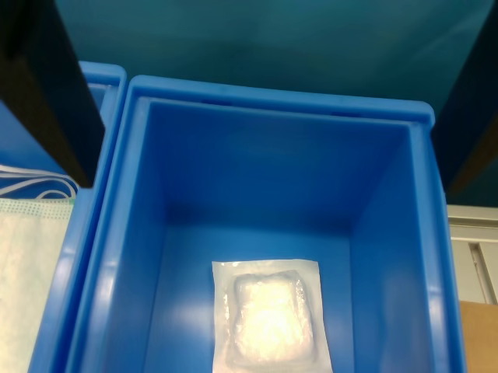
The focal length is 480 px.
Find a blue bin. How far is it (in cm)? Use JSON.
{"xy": [227, 174], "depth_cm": 29.0}
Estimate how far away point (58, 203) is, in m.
0.327
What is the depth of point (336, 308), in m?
0.314
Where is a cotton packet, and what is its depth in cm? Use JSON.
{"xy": [268, 311], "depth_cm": 27.7}
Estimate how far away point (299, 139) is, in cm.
25.6
